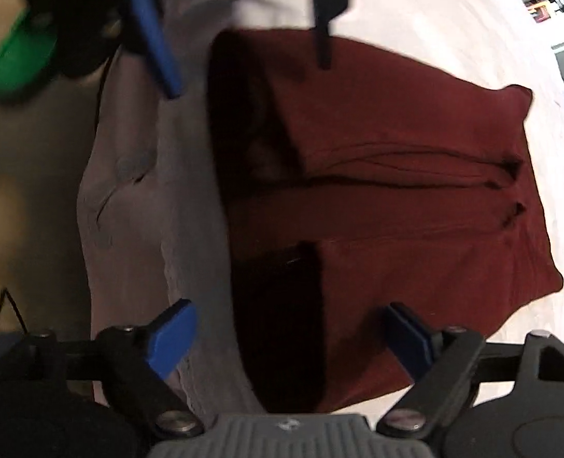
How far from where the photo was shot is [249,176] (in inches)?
7.05

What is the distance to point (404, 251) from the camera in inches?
8.07

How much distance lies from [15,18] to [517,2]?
4.595 ft

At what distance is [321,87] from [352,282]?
0.099 meters

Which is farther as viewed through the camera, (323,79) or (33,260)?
(33,260)

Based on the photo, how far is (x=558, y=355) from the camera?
0.072 metres

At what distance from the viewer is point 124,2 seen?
0.420 feet

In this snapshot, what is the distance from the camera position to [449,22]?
0.372 m

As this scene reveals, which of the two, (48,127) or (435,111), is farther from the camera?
(48,127)

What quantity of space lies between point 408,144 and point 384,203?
1.59 inches

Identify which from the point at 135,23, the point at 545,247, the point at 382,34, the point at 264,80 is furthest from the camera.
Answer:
the point at 545,247

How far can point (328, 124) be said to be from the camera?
18.8 cm

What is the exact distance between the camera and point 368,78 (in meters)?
0.209

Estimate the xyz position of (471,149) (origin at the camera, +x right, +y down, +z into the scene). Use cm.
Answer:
(14.7, -6.1, 27.2)

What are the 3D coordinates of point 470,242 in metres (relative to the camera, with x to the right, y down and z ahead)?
(0.133, 0.010, 0.252)

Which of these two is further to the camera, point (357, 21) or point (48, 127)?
point (48, 127)

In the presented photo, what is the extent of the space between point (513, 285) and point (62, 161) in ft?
2.164

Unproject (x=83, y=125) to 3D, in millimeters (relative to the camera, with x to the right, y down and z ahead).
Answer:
(-350, -179, 606)

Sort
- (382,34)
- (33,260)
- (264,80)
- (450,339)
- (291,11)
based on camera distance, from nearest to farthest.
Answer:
1. (450,339)
2. (264,80)
3. (291,11)
4. (382,34)
5. (33,260)

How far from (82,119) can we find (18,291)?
31.3cm

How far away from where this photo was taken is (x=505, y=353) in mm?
81

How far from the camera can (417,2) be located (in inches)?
12.98

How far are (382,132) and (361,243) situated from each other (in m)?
0.065
